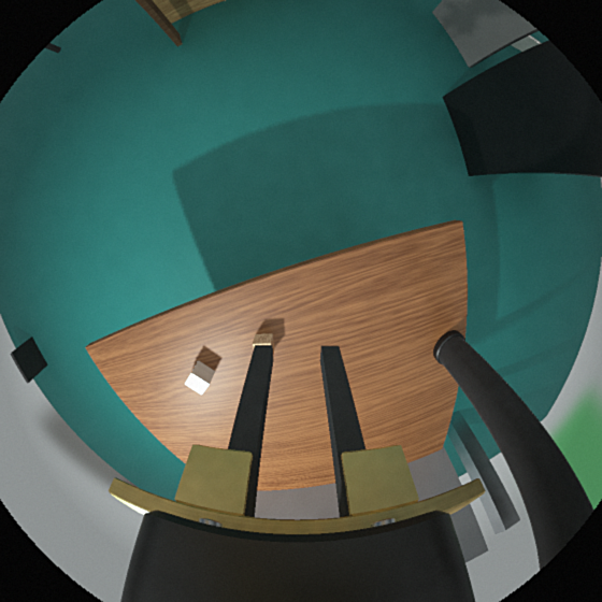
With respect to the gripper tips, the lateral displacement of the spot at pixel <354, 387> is 13.2 centimeters to the right.
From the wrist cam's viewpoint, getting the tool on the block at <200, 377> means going down.
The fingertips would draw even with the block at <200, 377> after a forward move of 23.3 centimeters.
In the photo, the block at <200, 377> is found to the left of the gripper.
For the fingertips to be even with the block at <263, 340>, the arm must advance 25.4 centimeters.
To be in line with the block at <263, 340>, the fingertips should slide 6.4 centimeters to the left.
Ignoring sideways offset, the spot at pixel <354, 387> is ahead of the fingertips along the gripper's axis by 27.7 centimeters.
